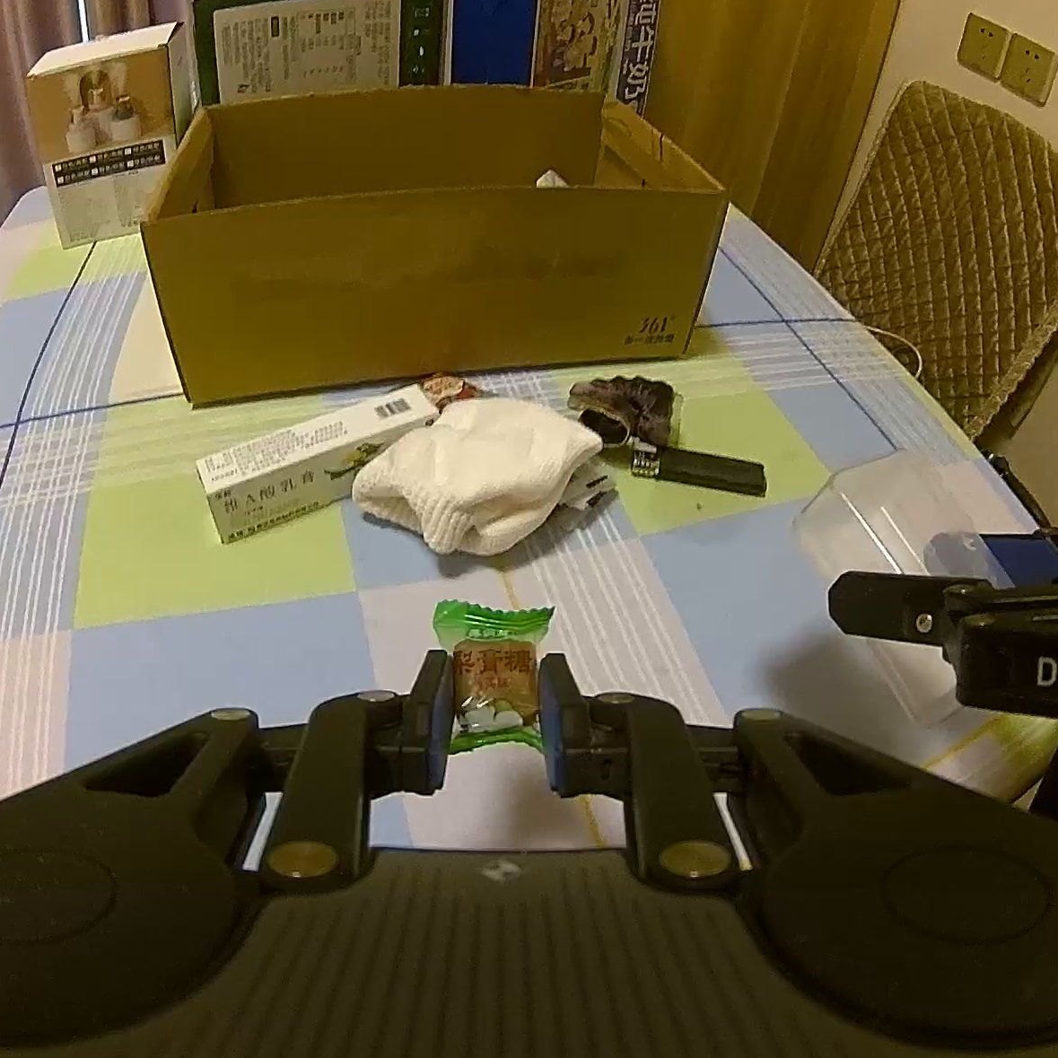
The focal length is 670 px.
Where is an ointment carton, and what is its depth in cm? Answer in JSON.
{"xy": [303, 466], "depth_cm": 32.1}
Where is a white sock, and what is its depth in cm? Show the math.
Position in the image: (483, 484)
Edge pixels: (421, 428), (543, 521)
Apparent size = sqrt((543 - 421)^2 + (521 - 428)^2) = 153 px
Real size ≈ 7.5 cm
Distance = focal length * real size / apparent size = 670 * 7.5 / 153 = 32.8 cm
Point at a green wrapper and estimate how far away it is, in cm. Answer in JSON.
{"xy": [496, 663], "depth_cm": 15.0}
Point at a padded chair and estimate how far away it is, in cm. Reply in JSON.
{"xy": [967, 241], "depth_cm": 72.6}
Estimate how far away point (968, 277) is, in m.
0.737
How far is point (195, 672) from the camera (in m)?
0.278
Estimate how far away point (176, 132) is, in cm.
47.8
